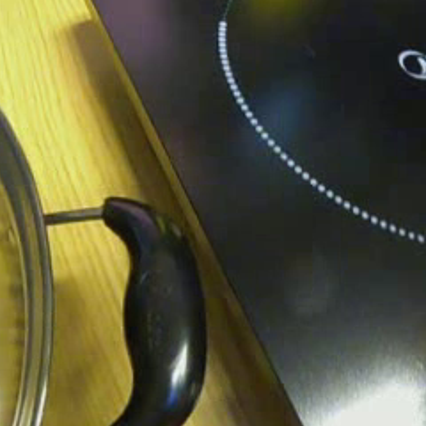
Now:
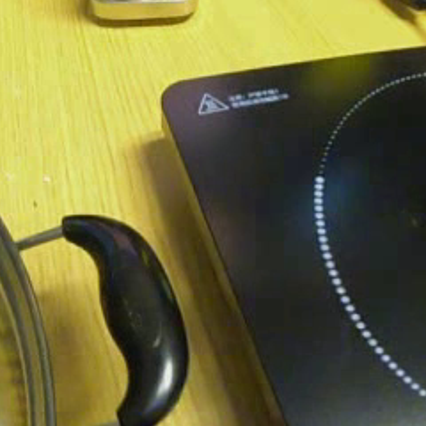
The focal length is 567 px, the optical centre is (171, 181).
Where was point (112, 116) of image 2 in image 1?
[43, 6]
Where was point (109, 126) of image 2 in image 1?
[40, 15]
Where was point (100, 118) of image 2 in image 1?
[32, 9]
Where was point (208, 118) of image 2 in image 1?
out of view
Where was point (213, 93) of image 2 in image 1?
out of view
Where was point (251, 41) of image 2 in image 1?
out of view
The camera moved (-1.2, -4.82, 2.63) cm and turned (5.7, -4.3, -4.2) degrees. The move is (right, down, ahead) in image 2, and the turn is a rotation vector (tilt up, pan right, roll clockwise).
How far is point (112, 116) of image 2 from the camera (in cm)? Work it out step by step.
In image 1: (43, 6)
Lens distortion: too large to triangulate
Depth by eye ≈ 31.1 cm
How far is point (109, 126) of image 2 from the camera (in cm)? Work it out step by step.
In image 1: (40, 15)
Lens distortion: too large to triangulate
Depth by eye ≈ 30.5 cm
